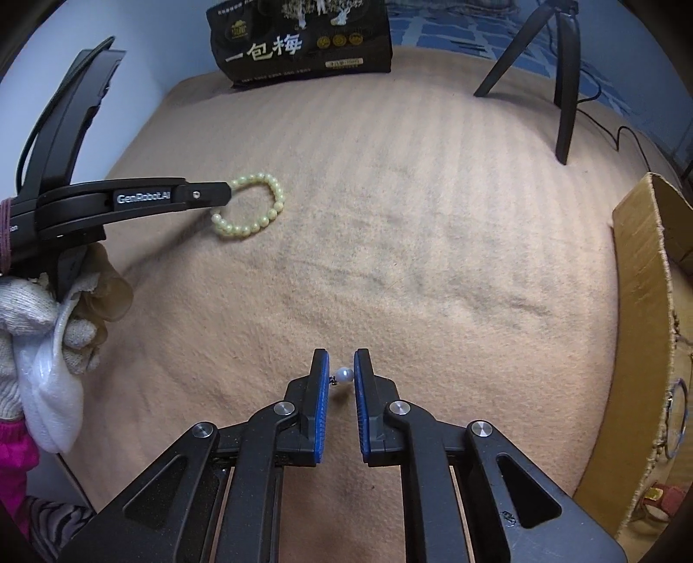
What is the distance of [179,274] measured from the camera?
183 millimetres

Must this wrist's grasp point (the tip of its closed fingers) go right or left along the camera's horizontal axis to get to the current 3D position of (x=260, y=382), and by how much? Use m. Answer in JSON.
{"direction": "left", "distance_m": 0.047}

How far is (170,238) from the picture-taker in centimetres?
20.1

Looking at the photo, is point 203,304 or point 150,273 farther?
point 150,273

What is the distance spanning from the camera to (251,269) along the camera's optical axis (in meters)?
0.171

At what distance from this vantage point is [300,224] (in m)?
0.176

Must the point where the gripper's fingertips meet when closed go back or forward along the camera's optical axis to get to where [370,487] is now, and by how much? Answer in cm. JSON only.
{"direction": "back", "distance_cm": 1.9}

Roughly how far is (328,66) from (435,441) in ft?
1.214

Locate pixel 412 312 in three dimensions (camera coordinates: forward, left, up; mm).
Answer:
(140, -38, -13)

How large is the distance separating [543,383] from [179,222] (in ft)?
0.981

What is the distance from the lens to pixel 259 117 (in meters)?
0.246

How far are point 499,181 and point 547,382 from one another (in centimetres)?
14.2

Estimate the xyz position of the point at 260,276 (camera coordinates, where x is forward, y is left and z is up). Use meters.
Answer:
(0.167, 0.052, 0.008)

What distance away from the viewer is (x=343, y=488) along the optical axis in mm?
112

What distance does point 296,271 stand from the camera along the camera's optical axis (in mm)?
163

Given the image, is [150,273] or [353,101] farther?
[353,101]

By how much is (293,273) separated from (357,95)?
213 millimetres

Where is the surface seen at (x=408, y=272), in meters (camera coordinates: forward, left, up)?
(0.149, -0.039, 0.009)

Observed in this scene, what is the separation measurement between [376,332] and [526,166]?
0.182 meters

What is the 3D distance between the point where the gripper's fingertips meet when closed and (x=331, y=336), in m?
0.019

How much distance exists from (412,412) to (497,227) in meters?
0.134

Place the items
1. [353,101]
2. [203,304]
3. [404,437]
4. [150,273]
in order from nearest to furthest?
[404,437]
[203,304]
[150,273]
[353,101]

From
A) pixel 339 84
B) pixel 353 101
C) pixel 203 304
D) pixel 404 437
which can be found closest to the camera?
pixel 404 437

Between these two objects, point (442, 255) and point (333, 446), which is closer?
point (333, 446)

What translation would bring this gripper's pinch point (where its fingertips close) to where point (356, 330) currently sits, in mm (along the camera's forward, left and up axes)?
(14, -7, 14)

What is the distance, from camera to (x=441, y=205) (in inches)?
6.34

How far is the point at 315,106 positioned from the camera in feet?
0.765
